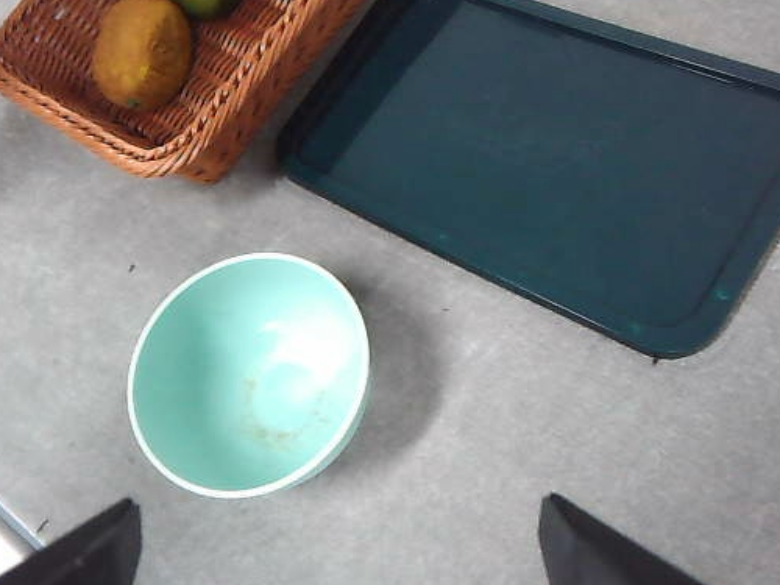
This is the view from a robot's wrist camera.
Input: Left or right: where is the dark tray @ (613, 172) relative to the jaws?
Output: Right.
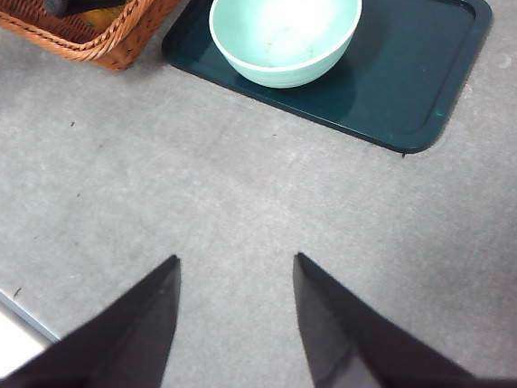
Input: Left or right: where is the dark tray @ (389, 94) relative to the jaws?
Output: Right.
